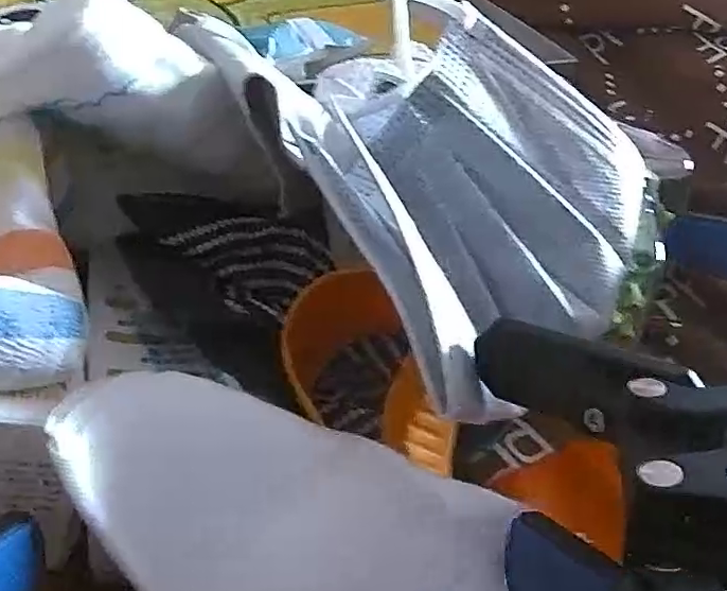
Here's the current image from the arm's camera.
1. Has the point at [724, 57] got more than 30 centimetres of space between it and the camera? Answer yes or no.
Yes.
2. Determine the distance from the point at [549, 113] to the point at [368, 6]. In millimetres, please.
339
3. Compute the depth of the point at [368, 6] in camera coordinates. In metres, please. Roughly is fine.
0.52
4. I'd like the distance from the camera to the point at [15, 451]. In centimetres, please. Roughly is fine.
15
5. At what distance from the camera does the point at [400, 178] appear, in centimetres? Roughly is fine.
20
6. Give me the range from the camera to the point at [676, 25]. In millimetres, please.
440
